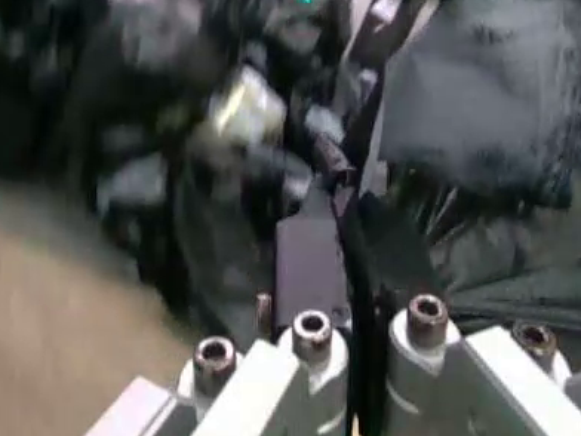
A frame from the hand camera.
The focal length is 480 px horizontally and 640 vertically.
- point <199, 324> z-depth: 682 millimeters
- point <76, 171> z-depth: 741 millimeters
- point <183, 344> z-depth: 664 millimeters
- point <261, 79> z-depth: 845 millimeters
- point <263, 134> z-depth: 812 millimeters
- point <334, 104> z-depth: 903 millimeters
